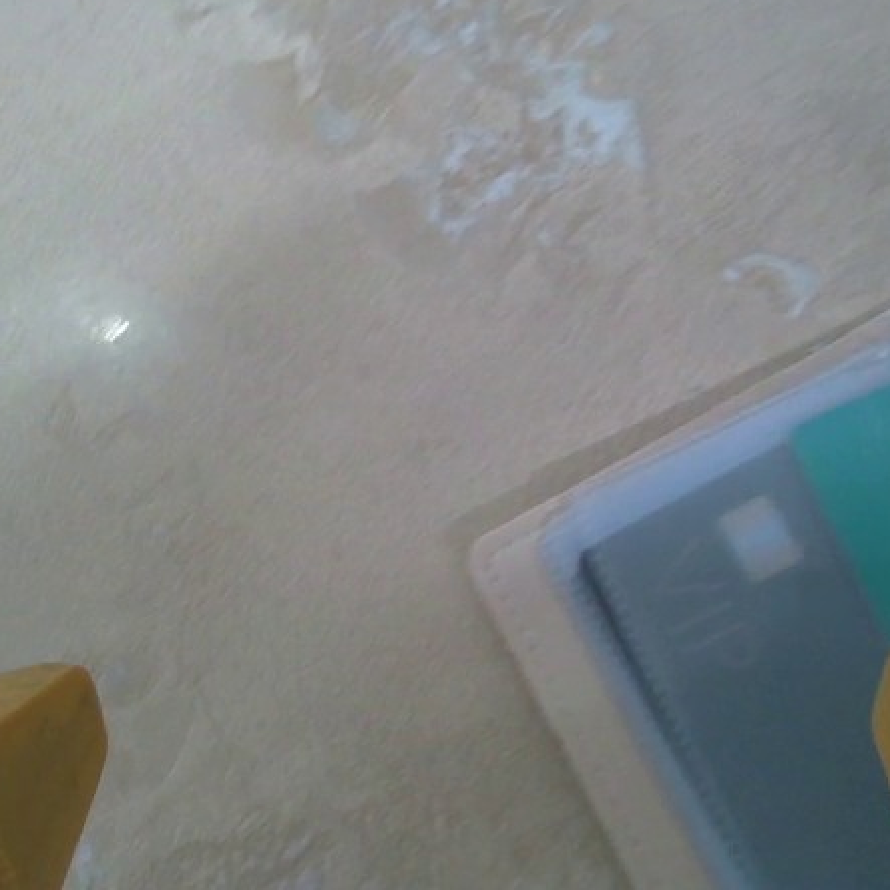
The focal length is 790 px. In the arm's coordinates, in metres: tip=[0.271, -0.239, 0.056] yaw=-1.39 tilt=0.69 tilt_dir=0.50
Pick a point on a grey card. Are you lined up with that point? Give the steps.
Grey card: at (764, 670)
Spot straight below the gripper: (540, 650)
Offset right in the image ≈ 0.036 m
Offset up in the image ≈ -0.002 m
Image right, in the arm's axes = (cos(yaw), sin(yaw)) = (cos(-1.39), sin(-1.39)) = (0.180, -0.984)
Image up, in the arm's axes = (-sin(yaw), cos(yaw)) = (0.984, 0.180)
Move = offset right × image right + offset up × image up = 0.036 × (0.180, -0.984) + (-0.002) × (0.984, 0.180) = (0.005, -0.036) m
Goal = tip + move = (0.271, -0.239) + (0.005, -0.036) = (0.276, -0.275) m
Length of the move = √(0.005² + (-0.036)²) = 0.036 m
Lined up (within 0.02 m)? 0.036 ≥ 0.02, so no
